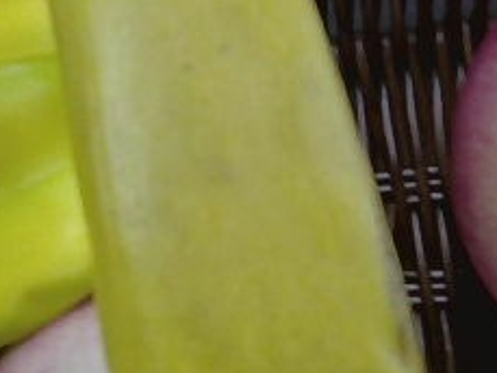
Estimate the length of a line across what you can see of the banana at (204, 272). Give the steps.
Actual size ≈ 3.7 cm
Endpoints: (95, 293), (387, 237)
Size in the image = √((387 − 95)² + (293 − 237)²) = 297 px
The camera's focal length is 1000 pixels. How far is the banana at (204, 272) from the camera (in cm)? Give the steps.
Depth = focal length × actual size ÷ size in the image = 1000 × 3.7 ÷ 297 = 12.5 cm
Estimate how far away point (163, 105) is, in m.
0.124
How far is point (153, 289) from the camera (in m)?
0.122
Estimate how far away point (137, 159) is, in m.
0.123
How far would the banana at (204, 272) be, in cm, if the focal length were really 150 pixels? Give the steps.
Depth = focal length × actual size ÷ size in the image = 150 × 3.7 ÷ 297 = 1.9 cm
